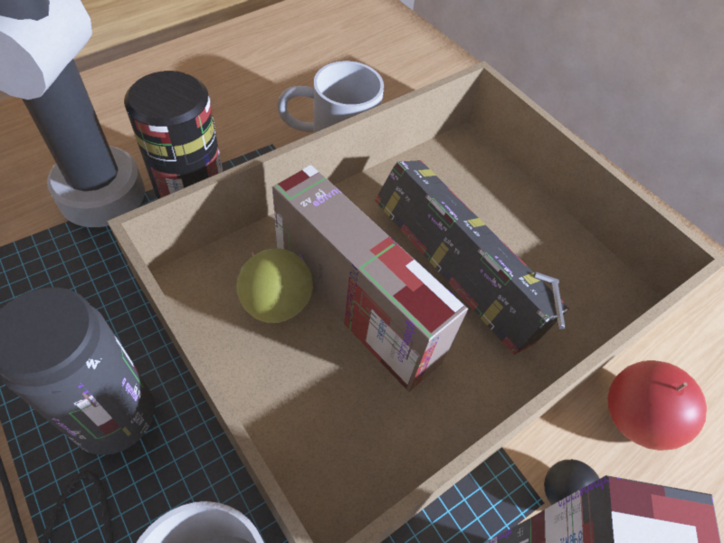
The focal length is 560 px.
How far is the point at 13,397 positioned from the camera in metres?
0.428

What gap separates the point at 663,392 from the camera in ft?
1.327

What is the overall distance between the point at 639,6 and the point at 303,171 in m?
0.468

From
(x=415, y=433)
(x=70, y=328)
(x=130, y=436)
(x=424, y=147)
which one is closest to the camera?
(x=70, y=328)

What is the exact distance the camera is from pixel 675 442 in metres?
0.404

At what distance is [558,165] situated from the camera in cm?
55.2

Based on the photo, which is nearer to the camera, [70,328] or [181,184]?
[70,328]

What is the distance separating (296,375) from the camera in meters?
0.452

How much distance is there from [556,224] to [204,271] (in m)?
0.344

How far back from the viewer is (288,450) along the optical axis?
41.9 centimetres

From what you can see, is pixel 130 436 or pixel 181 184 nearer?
pixel 130 436

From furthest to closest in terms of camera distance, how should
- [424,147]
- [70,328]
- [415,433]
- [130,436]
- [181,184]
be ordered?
1. [424,147]
2. [181,184]
3. [415,433]
4. [130,436]
5. [70,328]

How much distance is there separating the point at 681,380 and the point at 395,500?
22.7 centimetres

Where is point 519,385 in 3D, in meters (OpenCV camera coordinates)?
(0.130, 0.094, 0.462)

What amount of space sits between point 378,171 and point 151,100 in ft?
0.764

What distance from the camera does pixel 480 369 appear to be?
467 mm

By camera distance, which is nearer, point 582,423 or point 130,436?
point 130,436

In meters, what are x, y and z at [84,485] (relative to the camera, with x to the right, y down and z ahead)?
(-0.197, 0.152, 0.397)

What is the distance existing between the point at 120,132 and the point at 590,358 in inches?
19.84

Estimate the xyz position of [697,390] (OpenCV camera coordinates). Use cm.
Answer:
(24.6, 8.7, 41.0)

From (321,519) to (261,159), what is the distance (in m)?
0.290

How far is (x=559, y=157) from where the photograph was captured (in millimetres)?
546

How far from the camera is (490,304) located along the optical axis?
0.467m
